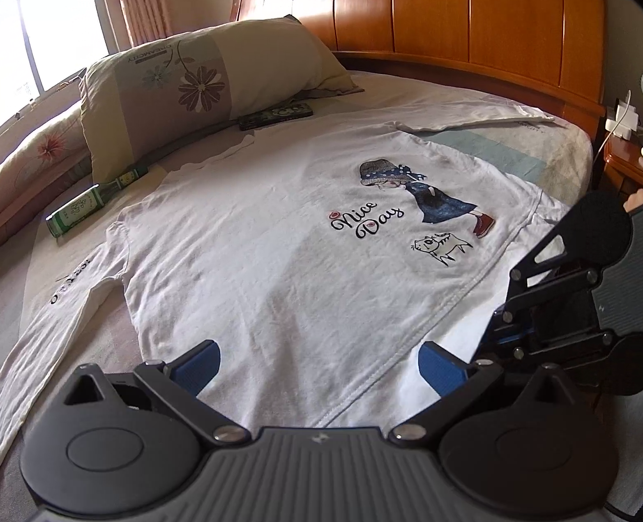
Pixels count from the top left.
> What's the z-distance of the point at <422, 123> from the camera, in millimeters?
492 mm
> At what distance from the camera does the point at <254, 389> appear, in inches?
8.0 in
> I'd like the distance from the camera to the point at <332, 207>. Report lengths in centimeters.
34.1 cm
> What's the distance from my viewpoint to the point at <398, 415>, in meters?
0.179 m
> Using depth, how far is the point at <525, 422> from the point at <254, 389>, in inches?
7.3 in
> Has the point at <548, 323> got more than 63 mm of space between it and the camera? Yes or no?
yes
